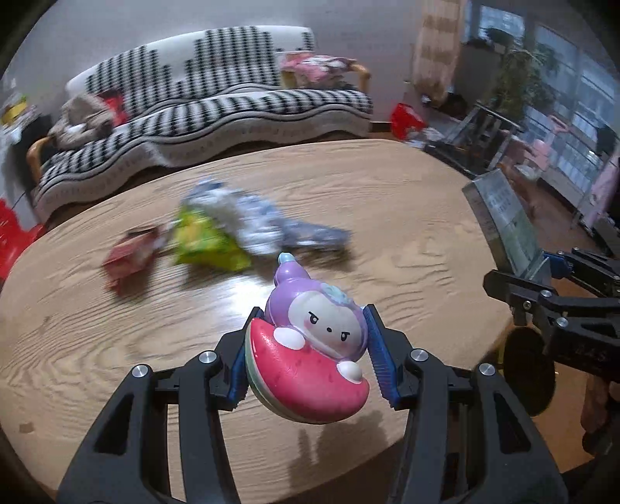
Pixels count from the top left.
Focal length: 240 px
Q1. Could you work out the distance between the spot at [357, 451] and the spot at [410, 269] in cm? Return JSON.
A1. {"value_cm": 20.6}

Q2. Could you work out the distance between the spot at [334, 111] and the spot at [289, 62] in cm? Return JSON.
A2. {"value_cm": 51.8}

Q3. Could you work out the distance between the spot at [164, 284] and the spot at [297, 316] in cm? Return JSON.
A3. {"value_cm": 21.5}

Q4. Camera-wise, the spot at [334, 111] or the spot at [410, 269], which is closer? Return JSON.
A4. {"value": "spot at [410, 269]"}

Q5. Say the depth of the spot at [297, 316]. Answer in cm. Return JSON.
A5. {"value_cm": 9.1}

Q6. Which one is less deep in the scene, the spot at [357, 451] or the spot at [164, 284]? Return JSON.
A6. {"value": "spot at [357, 451]"}

Q7. Say whether the spot at [289, 62] is located less than 210cm from the camera that shot this. Return JSON.
A7. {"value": true}

